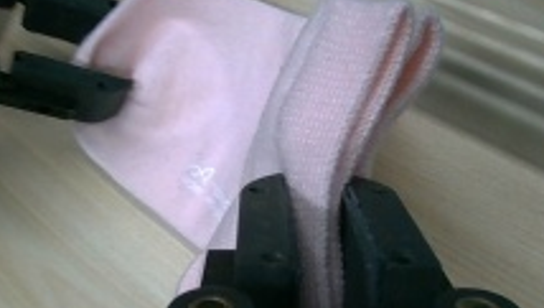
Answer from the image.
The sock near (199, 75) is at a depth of 196 mm.
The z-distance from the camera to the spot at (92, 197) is 216 mm.
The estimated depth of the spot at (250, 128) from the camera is 184 mm.
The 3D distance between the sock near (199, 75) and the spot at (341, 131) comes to 110 mm.
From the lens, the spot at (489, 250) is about 154 mm away.
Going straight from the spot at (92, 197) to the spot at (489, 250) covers 145 mm.
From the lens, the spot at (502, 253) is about 153 mm away.
